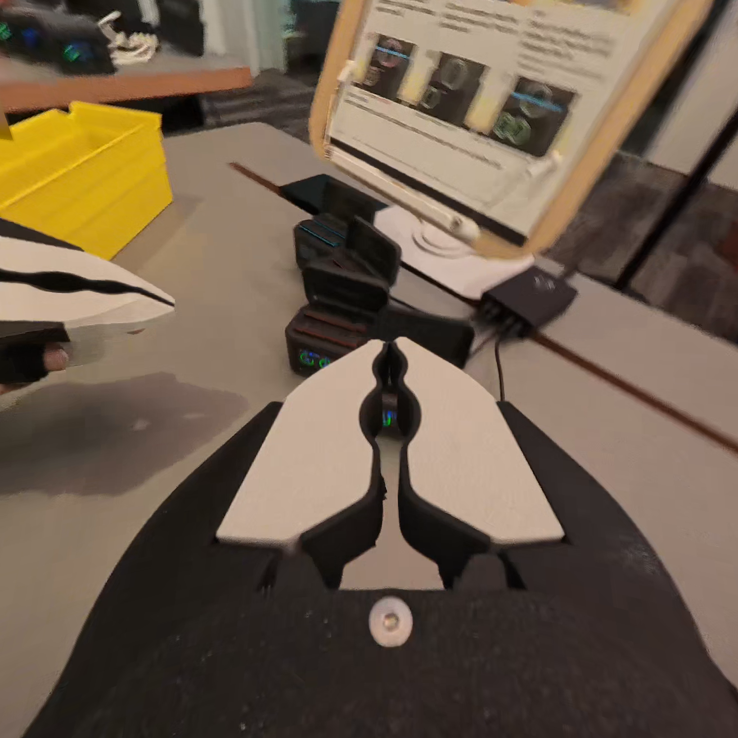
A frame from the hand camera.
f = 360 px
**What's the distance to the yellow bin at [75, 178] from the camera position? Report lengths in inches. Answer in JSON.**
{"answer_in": 14.1}

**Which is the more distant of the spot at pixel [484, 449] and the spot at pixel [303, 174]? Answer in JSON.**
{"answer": "spot at pixel [303, 174]"}

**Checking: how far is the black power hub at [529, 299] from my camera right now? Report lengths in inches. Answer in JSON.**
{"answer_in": 15.4}

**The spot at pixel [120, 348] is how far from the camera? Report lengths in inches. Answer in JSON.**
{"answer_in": 13.7}

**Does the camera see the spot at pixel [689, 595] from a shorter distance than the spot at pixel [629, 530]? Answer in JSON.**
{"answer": false}

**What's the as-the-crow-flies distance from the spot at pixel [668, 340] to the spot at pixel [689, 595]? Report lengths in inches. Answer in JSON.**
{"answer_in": 11.3}

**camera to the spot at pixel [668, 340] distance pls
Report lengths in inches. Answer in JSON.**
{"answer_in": 15.8}

